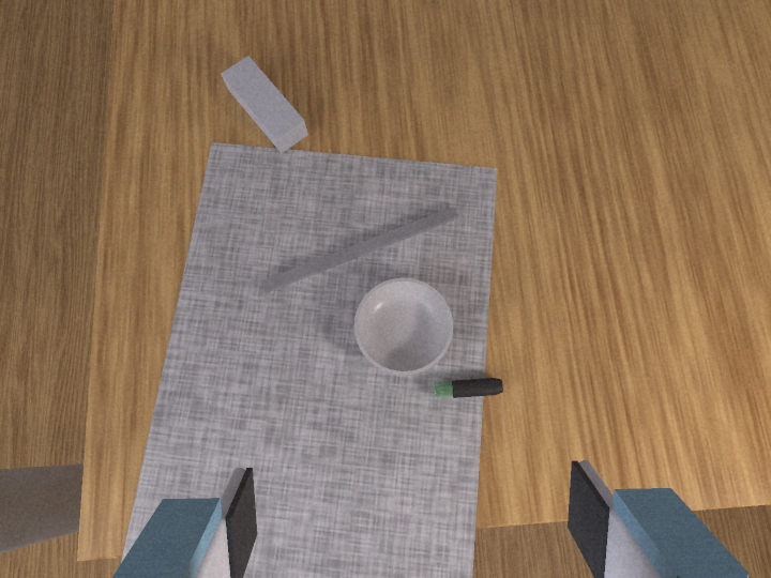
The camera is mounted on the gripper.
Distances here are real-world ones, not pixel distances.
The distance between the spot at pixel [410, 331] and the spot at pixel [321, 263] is 10.0 cm.
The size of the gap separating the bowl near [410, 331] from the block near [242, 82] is 16.6 cm.
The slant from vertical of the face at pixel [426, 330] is 85°.
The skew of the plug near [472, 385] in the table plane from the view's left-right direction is 4°.
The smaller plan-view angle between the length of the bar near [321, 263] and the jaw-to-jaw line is 21°.
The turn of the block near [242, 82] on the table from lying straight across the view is 51°.
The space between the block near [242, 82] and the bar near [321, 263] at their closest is 11.6 cm.
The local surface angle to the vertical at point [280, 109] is 90°.
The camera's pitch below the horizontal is 74°.
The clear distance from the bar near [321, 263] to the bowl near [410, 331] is 3.9 cm.
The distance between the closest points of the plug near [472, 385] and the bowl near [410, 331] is 1.5 cm.
